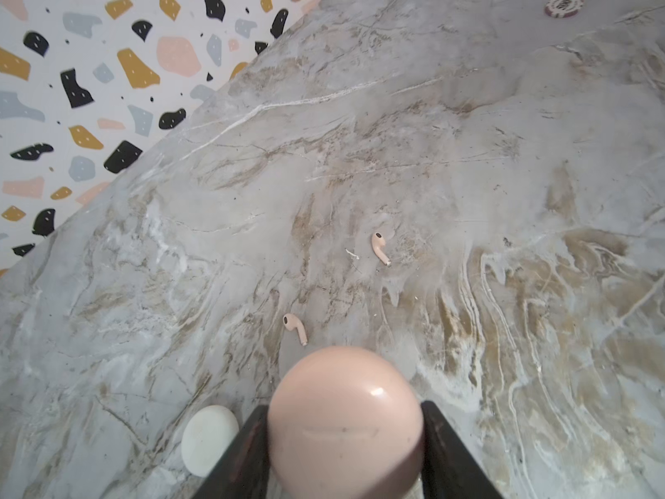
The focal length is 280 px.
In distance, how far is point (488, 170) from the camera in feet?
0.95

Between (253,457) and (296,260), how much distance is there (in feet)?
0.77

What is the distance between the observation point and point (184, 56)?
47.4cm

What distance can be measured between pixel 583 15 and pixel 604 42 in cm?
5.4

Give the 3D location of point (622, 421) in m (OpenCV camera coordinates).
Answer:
(0.199, 0.110, 0.178)

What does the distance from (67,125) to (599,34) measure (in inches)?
27.63

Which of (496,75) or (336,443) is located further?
(496,75)

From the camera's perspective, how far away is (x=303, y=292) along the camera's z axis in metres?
0.29

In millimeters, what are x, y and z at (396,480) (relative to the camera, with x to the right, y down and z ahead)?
(18, 61, 75)

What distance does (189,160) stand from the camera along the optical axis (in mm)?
438

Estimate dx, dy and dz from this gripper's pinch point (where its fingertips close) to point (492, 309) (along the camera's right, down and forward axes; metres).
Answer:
(0.134, -0.007, 0.140)

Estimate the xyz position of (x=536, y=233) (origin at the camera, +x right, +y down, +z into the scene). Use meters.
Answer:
(0.186, -0.013, 0.248)

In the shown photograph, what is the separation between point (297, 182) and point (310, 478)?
0.31 meters

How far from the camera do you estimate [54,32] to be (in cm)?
37.7

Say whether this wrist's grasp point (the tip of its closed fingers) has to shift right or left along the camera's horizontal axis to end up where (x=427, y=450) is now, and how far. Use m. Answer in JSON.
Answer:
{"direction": "right", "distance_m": 0.027}

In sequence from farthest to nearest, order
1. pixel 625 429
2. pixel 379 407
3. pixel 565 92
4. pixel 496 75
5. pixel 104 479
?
pixel 496 75 > pixel 565 92 > pixel 104 479 > pixel 625 429 > pixel 379 407

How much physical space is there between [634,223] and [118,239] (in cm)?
58.3

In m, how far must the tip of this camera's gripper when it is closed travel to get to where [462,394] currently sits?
0.16

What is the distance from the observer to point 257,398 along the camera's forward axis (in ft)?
0.83

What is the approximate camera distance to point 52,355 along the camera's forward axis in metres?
0.34

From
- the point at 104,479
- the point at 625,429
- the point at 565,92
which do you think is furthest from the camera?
the point at 565,92

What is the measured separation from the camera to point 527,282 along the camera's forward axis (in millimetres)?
232

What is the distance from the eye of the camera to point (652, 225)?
0.739 feet

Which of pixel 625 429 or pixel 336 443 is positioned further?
pixel 625 429

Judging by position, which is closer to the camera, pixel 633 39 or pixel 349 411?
pixel 349 411

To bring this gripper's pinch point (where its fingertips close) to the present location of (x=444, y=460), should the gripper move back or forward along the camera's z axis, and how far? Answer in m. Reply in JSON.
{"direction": "back", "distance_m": 0.022}

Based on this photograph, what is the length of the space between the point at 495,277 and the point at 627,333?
9.5cm
